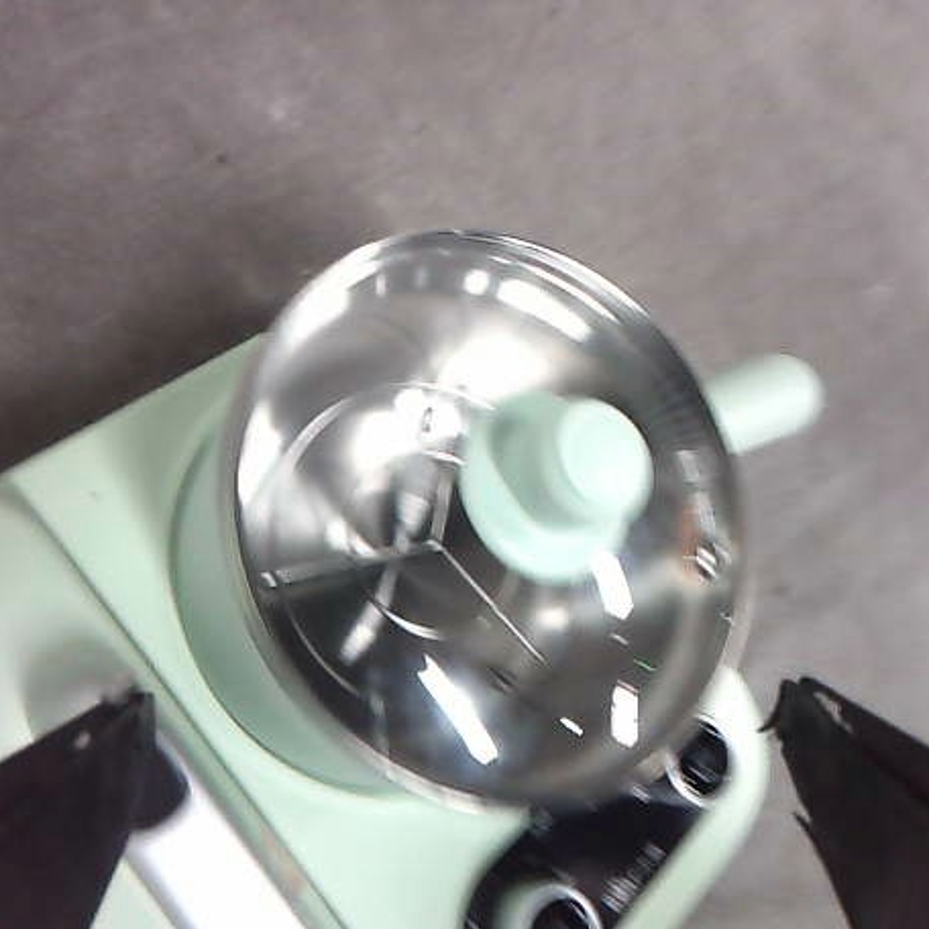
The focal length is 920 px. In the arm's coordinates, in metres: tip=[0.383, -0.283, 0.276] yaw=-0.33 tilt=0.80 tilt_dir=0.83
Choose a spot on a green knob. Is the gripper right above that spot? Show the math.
Green knob: at (569, 479)
Going straight down, the gripper lands at: (244, 788)
Offset right in the picture: about 0.048 m
Offset up in the picture: about 0.061 m
Picture right, in the arm's axes = (cos(yaw), sin(yaw)) = (cos(-0.33), sin(-0.33)) = (0.946, -0.324)
Picture up, in the arm's axes = (-sin(yaw), cos(yaw)) = (0.324, 0.946)
Move = offset right * picture right + offset up * picture up = 0.048 * (0.946, -0.324) + 0.061 * (0.324, 0.946) = (0.065, 0.042) m
Target = tip + move = (0.383, -0.283) + (0.065, 0.042) = (0.448, -0.241) m
Length of the move = sqrt(0.065^2 + 0.042^2) = 0.077 m
Lined up (within 0.02 m)? 0.077 >= 0.02, so no
